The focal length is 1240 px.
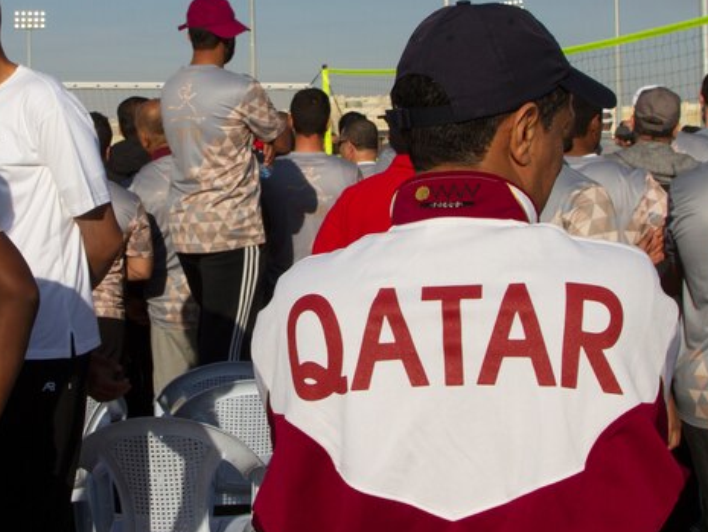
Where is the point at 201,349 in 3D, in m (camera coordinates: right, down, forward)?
(-0.85, 0.47, 6.96)

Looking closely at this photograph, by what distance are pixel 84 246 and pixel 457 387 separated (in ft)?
8.62

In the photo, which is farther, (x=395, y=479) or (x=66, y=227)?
(x=66, y=227)

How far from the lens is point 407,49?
2086 millimetres

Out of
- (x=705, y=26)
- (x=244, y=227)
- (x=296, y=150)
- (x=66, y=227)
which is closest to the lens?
(x=66, y=227)

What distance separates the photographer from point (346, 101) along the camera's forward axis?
19285mm

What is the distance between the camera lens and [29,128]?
13.2ft

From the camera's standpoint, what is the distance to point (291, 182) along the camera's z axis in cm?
795

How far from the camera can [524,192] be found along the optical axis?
6.44 feet

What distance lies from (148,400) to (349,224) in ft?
18.4

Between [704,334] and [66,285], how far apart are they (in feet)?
7.60

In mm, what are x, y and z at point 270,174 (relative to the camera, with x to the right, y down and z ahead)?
(-541, -591, 8024)

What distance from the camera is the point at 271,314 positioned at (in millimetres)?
1942

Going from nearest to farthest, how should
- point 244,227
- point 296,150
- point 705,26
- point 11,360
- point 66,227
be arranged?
point 11,360 → point 66,227 → point 244,227 → point 296,150 → point 705,26

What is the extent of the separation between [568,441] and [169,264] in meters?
6.07

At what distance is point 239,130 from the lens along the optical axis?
6.72m

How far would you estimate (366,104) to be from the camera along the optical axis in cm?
1956

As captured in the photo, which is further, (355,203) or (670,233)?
(670,233)

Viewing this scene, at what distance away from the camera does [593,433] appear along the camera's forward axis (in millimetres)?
1749

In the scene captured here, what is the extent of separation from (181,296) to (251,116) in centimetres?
150

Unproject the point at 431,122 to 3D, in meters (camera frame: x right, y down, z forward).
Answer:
(0.12, -0.23, 2.00)

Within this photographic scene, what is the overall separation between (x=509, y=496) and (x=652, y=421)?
0.77 feet

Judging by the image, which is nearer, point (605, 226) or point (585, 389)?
point (585, 389)
